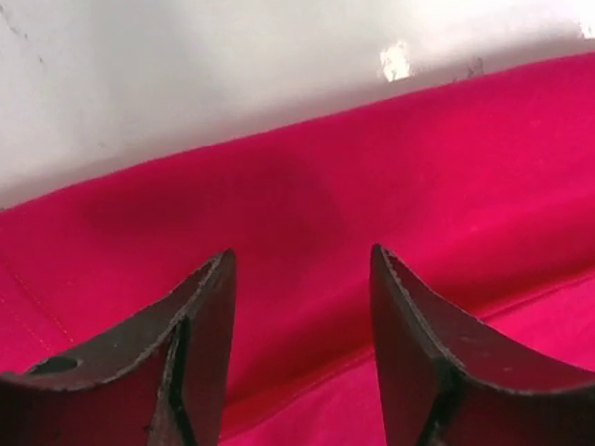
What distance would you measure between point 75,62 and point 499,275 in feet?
0.485

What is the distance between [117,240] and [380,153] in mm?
80

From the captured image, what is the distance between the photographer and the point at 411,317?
3.73 inches

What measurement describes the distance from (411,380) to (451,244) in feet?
0.307

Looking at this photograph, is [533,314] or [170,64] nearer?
[170,64]

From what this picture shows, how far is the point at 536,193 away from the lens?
174 mm

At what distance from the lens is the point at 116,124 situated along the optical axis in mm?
152

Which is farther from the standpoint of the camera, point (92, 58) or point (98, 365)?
point (92, 58)

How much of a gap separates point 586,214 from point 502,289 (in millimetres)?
39

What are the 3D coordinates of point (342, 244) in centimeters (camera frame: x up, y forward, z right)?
(-0.6, 16.9, 1.4)

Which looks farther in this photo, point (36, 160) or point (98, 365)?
point (36, 160)

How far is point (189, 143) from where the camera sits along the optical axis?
0.518ft

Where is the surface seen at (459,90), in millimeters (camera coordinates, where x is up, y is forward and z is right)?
(39, 156, 48)

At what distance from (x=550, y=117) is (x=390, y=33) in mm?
55

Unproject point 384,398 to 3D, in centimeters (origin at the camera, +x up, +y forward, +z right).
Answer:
(-3.9, 12.2, 1.9)

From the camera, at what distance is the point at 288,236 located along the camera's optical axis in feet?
0.542

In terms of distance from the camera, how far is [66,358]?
0.256ft

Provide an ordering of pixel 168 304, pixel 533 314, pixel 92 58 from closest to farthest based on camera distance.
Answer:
pixel 168 304 < pixel 92 58 < pixel 533 314

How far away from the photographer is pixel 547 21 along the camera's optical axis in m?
0.161

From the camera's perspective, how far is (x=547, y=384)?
41mm

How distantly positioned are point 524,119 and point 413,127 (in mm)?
34

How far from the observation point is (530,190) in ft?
0.567

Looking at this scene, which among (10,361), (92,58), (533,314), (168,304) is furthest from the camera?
(533,314)
